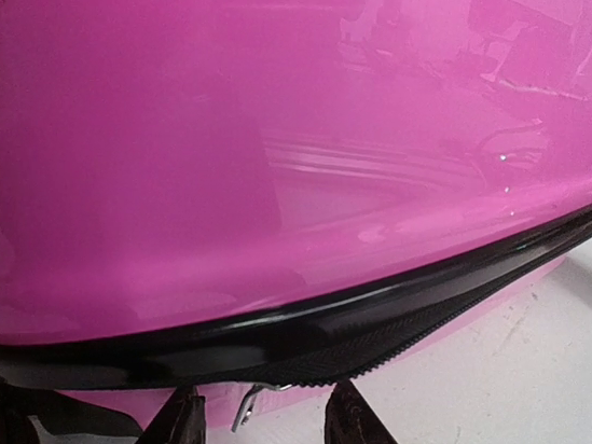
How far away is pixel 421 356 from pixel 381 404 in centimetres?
4.3

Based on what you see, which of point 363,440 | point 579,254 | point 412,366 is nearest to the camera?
point 363,440

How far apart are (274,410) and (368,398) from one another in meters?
0.051

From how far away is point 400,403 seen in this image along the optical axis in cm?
17.8

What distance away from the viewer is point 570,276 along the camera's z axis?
289mm

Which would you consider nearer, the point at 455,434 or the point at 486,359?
the point at 455,434

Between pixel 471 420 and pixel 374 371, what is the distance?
0.218ft

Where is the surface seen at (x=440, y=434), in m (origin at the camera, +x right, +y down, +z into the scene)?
(0.079, 0.114, 0.166)

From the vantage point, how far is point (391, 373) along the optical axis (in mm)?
193

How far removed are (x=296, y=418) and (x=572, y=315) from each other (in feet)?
0.824

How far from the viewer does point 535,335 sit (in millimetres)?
227

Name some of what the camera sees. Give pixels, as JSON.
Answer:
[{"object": "black zipper band", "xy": [366, 327]}]

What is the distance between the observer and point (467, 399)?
0.184 m

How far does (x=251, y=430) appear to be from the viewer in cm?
15.5

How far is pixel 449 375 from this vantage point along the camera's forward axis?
19.6 centimetres

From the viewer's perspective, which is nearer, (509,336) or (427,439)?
(427,439)

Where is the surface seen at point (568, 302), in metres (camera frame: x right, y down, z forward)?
(0.242, 0.072, 0.260)

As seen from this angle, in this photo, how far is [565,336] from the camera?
230mm
